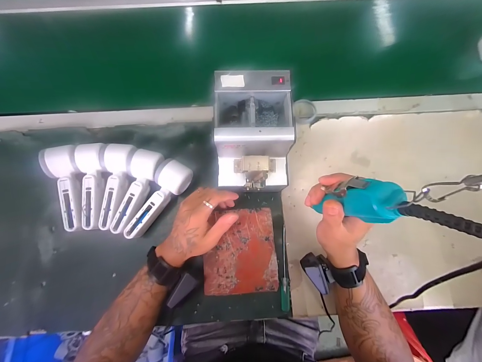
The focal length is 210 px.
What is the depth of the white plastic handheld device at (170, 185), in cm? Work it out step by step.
Opposite edges: (174, 159), (131, 238)
Actual size ~ 17.2 cm
Size in the image = sqrt((174 - 131)**2 + (238 - 159)**2) = 90 px
Depth = focal length * actual size / size in the image = 210 * 17.2 / 90 = 40.1 cm
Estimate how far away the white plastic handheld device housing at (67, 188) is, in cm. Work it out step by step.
Opposite edges: (55, 146), (72, 231)
Actual size ~ 16.2 cm
Size in the image = sqrt((72 - 55)**2 + (231 - 146)**2) = 87 px
Depth = focal length * actual size / size in the image = 210 * 16.2 / 87 = 39.1 cm
